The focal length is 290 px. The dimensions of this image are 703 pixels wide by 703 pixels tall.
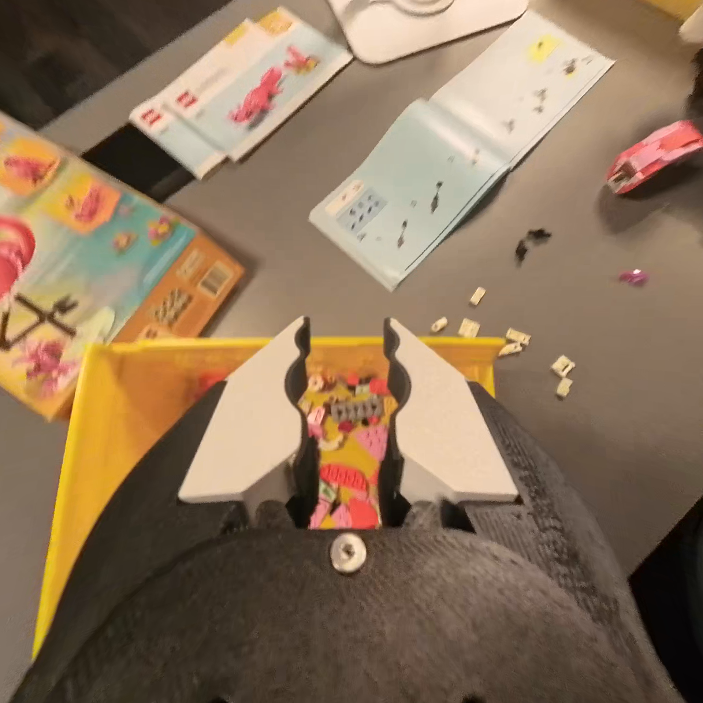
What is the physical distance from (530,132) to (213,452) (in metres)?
0.44

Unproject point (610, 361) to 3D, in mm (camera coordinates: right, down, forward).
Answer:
(255, 10, 290)

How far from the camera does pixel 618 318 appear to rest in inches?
11.72

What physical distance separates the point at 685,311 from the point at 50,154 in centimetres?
63.0

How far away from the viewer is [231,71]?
35.5 centimetres

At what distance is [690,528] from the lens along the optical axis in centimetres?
33.1

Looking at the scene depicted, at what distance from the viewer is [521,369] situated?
0.29 meters

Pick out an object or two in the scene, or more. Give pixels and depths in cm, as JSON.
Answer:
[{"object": "red-pink model", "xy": [654, 160], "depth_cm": 27.6}, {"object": "printed box", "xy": [95, 247], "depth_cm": 25.2}, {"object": "yellow bin", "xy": [114, 380], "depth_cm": 21.5}, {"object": "open pale-blue instruction booklet", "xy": [437, 171], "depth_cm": 31.3}]

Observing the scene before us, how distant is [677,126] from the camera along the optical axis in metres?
0.28

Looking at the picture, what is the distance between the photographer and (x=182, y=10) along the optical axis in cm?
117.0

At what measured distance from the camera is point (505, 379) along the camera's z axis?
11.40 inches

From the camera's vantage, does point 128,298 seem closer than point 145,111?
Yes

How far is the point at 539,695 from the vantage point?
3.7 centimetres

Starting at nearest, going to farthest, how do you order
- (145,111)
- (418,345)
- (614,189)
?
(418,345), (614,189), (145,111)

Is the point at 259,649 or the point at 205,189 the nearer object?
the point at 259,649

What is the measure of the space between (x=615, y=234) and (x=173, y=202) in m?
0.48

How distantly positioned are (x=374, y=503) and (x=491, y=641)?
0.24 m

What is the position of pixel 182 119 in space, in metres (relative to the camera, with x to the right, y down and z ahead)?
(-0.197, -0.271, 0.343)
